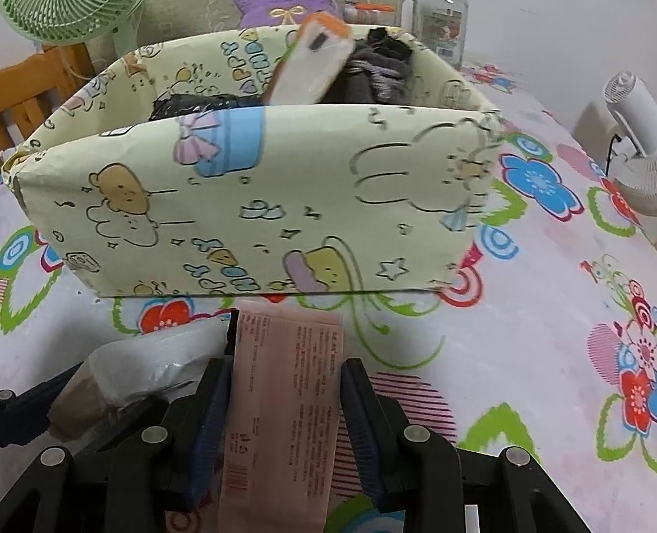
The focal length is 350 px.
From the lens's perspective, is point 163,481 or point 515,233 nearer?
point 163,481

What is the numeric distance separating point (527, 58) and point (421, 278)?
63.1 centimetres

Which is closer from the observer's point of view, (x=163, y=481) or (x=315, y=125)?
(x=163, y=481)

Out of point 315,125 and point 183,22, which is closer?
point 315,125

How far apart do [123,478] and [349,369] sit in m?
0.08

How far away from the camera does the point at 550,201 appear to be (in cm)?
22.9

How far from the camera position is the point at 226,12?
0.44 metres

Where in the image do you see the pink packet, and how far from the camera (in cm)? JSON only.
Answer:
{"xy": [281, 402], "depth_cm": 11.2}

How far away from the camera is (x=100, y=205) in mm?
107

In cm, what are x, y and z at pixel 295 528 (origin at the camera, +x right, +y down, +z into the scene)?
(-0.9, 9.4, 9.8)

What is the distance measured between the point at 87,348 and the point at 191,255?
84mm

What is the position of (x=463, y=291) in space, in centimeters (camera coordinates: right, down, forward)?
(7.2, 1.2, 17.5)

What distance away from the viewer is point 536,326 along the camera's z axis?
0.526ft

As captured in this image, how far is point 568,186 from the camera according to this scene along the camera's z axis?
0.812 ft

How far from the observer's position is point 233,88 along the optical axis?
0.700 ft

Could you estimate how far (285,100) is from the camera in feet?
0.49

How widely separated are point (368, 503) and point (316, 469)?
2.9 centimetres

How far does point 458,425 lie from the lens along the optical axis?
130mm

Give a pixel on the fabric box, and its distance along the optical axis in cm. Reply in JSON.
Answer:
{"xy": [265, 200], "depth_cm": 11.6}
